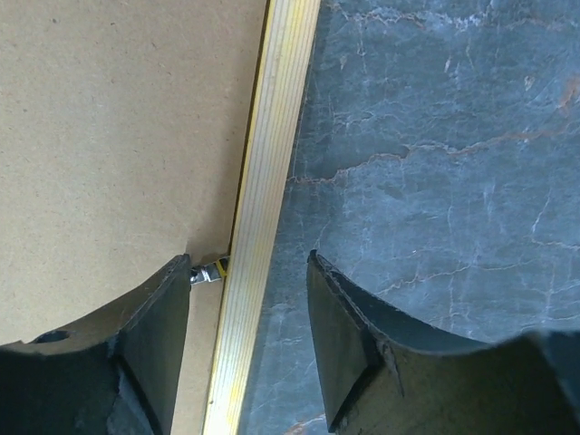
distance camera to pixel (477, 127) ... 16.1cm
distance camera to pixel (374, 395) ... 6.9cm
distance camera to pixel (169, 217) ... 15.0cm
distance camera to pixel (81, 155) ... 13.7cm
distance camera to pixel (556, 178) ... 17.2cm
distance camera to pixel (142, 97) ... 13.4cm
